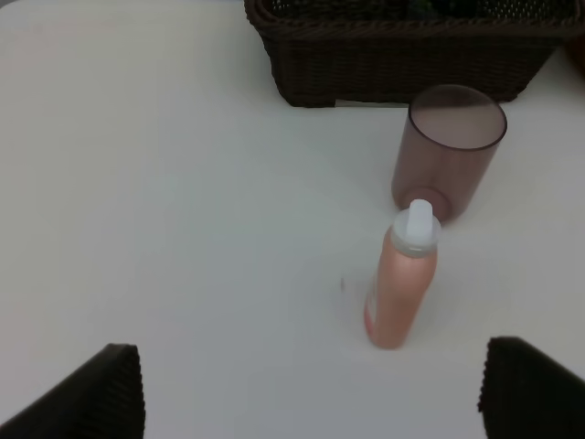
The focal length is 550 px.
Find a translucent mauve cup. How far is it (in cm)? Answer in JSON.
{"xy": [448, 155], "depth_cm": 38.4}
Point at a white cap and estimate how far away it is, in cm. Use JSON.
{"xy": [418, 229], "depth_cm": 32.0}
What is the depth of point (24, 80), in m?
0.546
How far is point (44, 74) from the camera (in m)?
0.553
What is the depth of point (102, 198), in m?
0.465
